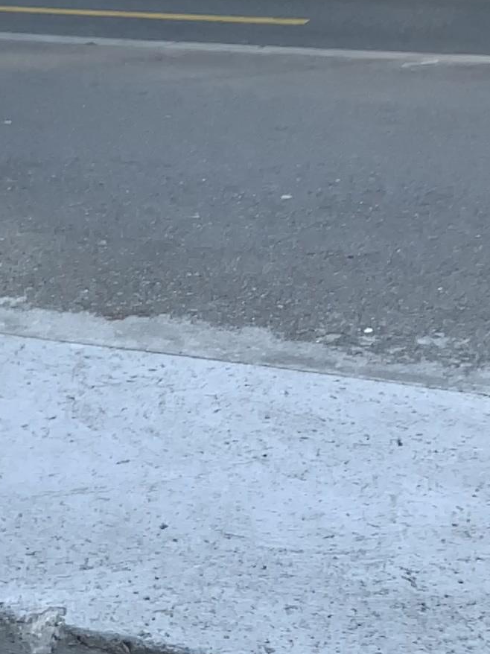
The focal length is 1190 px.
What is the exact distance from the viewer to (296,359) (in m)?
1.78

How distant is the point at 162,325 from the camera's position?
1.90 meters

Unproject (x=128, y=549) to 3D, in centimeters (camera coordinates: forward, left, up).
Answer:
(129, 13, -24)

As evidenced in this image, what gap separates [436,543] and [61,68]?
3279 millimetres

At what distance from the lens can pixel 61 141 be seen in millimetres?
3182

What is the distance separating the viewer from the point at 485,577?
1224mm

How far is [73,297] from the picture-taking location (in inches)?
80.5

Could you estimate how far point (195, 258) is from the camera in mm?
2241

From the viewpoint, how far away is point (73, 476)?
145 cm

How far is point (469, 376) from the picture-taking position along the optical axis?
5.64ft

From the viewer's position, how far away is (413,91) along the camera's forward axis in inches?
149

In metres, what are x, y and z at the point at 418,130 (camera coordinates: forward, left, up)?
(3.25, -0.48, 0.54)

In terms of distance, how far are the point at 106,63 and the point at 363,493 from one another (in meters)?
3.24

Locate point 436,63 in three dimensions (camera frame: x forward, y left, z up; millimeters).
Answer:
(4263, -687, 948)
